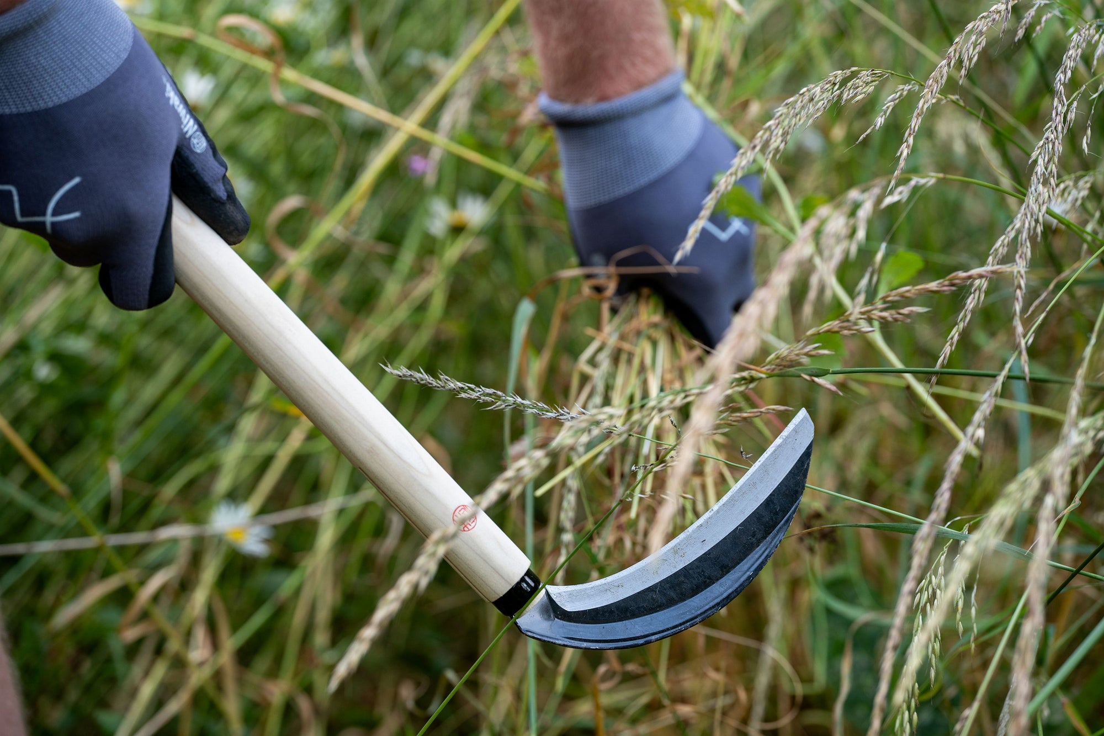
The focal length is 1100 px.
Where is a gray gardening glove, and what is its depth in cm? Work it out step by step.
Pixel: (654, 198)
Opposite edges: (597, 103), (727, 324)
Size in pixels = √((727 − 597)² + (324 − 103)²) = 256 px
Real size ≈ 17.4 cm
Distance = focal length × real size ÷ size in pixels = 1100 × 17.4 ÷ 256 = 74.8 cm
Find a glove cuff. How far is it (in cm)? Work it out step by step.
Pixel: (622, 139)
Opposite edges: (561, 166), (695, 109)
Size in pixels = √((695 − 561)² + (166 − 109)²) = 146 px
Real size ≈ 9.9 cm
Distance = focal length × real size ÷ size in pixels = 1100 × 9.9 ÷ 146 = 74.6 cm
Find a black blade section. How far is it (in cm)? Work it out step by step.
Pixel: (680, 582)
Opposite edges: (541, 640), (803, 490)
Size in pixels = √((803 − 541)² + (640 − 490)²) = 302 px
Real size ≈ 14.6 cm
Distance = focal length × real size ÷ size in pixels = 1100 × 14.6 ÷ 302 = 53.2 cm
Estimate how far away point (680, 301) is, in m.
0.75
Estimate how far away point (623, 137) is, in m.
0.74
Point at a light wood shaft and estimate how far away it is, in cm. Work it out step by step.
Pixel: (338, 403)
Opposite edges: (172, 205), (510, 586)
Size in pixels = √((510 − 172)² + (586 − 205)²) = 509 px
Real size ≈ 25.0 cm
Distance = focal length × real size ÷ size in pixels = 1100 × 25.0 ÷ 509 = 54.0 cm
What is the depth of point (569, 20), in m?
0.71
